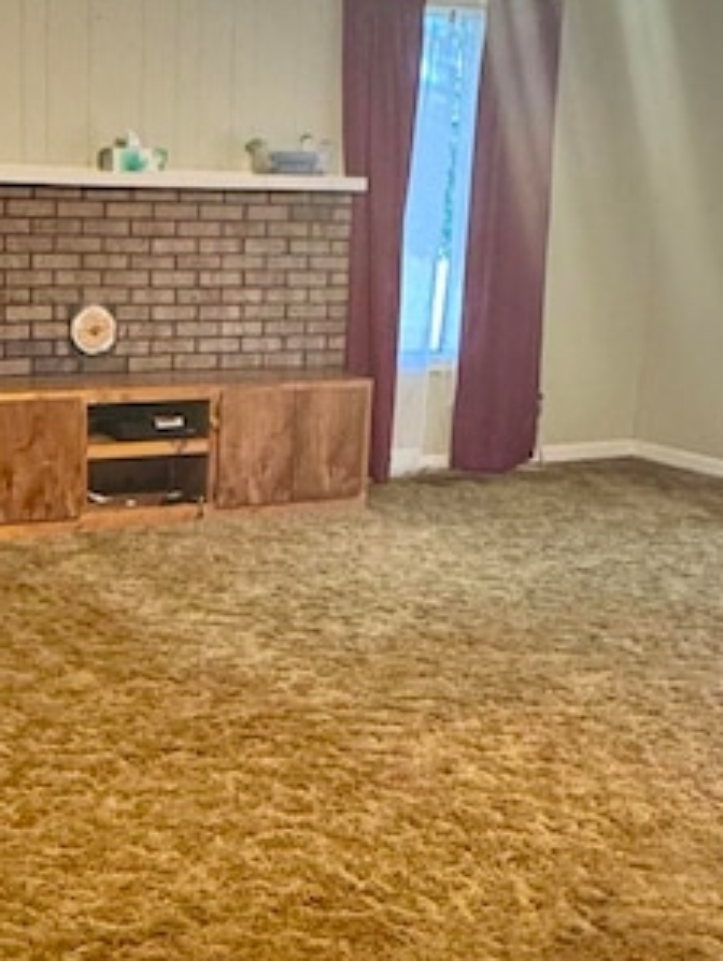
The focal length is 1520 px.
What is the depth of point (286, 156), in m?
6.516
